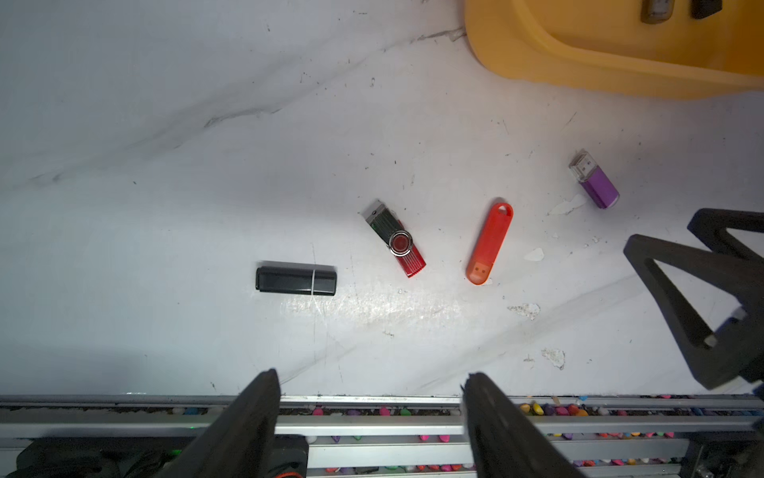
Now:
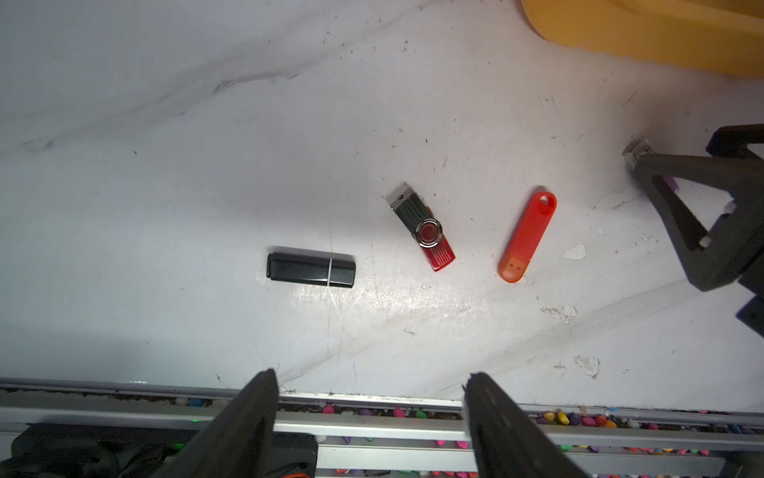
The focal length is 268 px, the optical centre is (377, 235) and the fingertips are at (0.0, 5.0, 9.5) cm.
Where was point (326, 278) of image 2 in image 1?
[310, 288]
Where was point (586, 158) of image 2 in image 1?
[537, 171]
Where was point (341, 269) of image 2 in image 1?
[323, 279]
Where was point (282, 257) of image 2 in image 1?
[269, 270]
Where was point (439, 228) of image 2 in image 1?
[410, 239]
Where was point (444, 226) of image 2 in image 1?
[415, 236]
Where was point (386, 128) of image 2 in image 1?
[359, 152]
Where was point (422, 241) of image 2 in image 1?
[395, 251]
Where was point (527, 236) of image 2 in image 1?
[489, 242]
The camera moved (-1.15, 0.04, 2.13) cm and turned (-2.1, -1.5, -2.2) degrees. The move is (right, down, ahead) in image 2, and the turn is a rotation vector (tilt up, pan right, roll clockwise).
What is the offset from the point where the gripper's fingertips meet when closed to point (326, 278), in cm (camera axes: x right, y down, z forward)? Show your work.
In image 1: (310, 288)
Lens distortion: small
With the camera's turn undone = (310, 288) rotated by (2.1, 1.5, 2.2) degrees = (316, 275)
Disparity in x = 316 - 326 = -10 px
Pixels from centre = 316 - 377 = -61 px
Depth = (focal length * move right - pixels from centre * move ahead) / disparity = (268 * (-1.15) - (-61) * 2.13) / (-10) = (-308.2 - (-129.93)) / (-10) = -178.27 / (-10) = 17.8 cm
Right of the camera: about -3.4 cm
Down from the camera: about 2.7 cm
Offset = (right, down, depth) - fingertips = (-3.4, 2.7, 17.8) - (0.0, 5.0, 9.5) = (-3.4, -2.3, 8.3) cm
If I closed now, would that point be between the fingertips? no
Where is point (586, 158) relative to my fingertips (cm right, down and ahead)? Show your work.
In image 1: (537, 171)
Lens distortion: small
With the camera's turn undone = (537, 171) rotated by (2.1, 1.5, 2.2) degrees = (551, 166)
Disparity in x = 551 - 586 = -35 px
Pixels from centre = 551 - 377 = 174 px
Depth = (focal length * move right - pixels from centre * move ahead) / disparity = (268 * (-1.15) - 174 * 2.13) / (-35) = (-308.2 - 370.62) / (-35) = -678.82 / (-35) = 19.4 cm
Right of the camera: about 15.2 cm
Down from the camera: about -5.2 cm
Offset = (right, down, depth) - fingertips = (15.2, -5.2, 19.4) - (0.0, 5.0, 9.5) = (15.2, -10.2, 9.9) cm
If I closed now, would that point be between the fingertips? no
